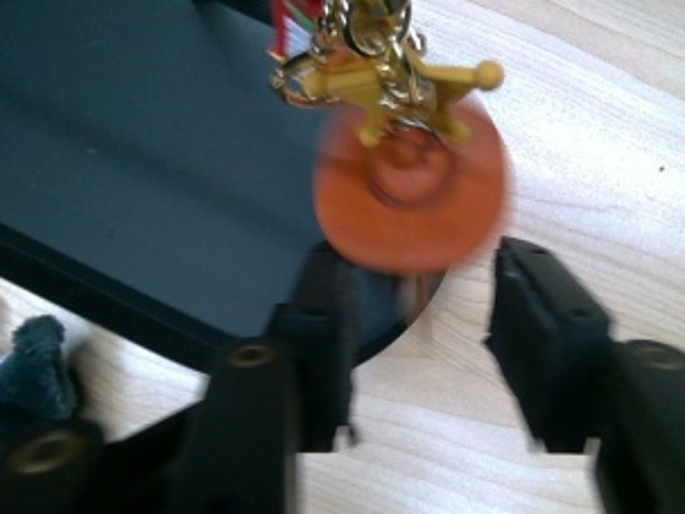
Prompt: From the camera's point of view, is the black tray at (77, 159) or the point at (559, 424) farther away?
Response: The black tray at (77, 159) is farther.

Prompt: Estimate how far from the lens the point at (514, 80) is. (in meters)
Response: It's 0.21 meters away.

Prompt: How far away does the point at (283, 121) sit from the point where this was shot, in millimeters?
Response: About 220 millimeters from the camera.

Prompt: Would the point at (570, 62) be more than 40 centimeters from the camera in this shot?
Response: No.

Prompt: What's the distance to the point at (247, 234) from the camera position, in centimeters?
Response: It's 22 centimeters away.

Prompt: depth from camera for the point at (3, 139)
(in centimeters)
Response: I'd estimate 24 centimeters.

